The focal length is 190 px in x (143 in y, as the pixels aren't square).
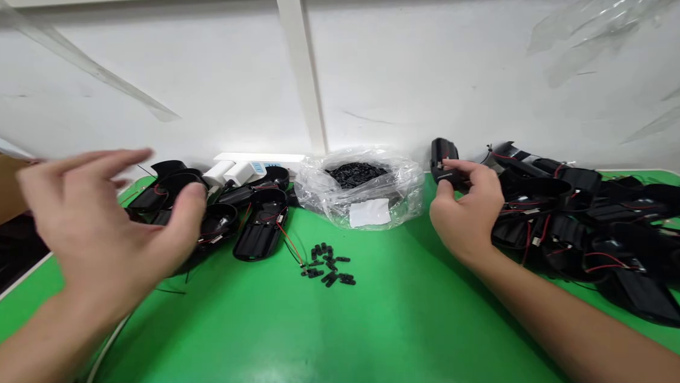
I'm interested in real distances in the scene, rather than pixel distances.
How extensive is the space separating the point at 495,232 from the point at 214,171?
0.474m

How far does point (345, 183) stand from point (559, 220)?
0.335m

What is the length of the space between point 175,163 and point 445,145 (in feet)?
1.662

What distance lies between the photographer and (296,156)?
376 millimetres

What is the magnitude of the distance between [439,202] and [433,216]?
0.023 metres

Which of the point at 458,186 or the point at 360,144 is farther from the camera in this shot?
the point at 360,144

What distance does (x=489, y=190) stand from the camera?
0.700ft

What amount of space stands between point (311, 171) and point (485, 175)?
0.796 ft

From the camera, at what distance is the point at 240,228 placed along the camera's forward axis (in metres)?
0.302

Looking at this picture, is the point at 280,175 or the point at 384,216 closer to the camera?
the point at 384,216

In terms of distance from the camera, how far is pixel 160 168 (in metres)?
0.375

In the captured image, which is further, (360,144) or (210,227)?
(360,144)

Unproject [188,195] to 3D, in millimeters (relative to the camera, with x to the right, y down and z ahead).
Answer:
(-133, 4, 171)

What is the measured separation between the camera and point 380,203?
0.317 meters

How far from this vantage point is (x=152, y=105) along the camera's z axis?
11.63 inches

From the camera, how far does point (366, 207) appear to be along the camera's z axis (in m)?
0.312

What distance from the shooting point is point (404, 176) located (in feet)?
1.081

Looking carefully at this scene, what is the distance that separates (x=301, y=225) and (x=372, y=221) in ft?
0.384

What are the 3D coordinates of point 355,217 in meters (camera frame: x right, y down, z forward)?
(0.025, 0.054, 0.312)

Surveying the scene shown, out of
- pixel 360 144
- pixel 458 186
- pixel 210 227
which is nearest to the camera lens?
pixel 458 186

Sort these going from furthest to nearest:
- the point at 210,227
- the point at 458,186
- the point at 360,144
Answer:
the point at 360,144
the point at 210,227
the point at 458,186

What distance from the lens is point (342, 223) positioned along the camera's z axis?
31.1 centimetres

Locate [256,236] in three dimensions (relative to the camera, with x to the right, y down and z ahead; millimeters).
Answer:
(-121, 87, 286)
